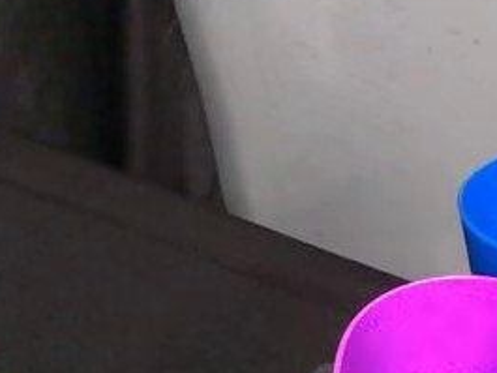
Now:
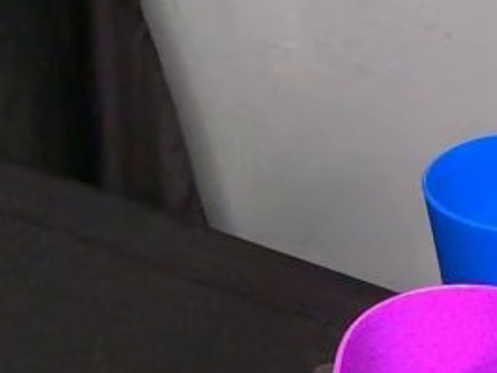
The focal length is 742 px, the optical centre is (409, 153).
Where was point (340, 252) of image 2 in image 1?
[357, 251]
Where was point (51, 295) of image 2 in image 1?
[87, 276]
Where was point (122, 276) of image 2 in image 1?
[156, 261]
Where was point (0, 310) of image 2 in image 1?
[38, 288]
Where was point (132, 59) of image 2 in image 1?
[162, 52]
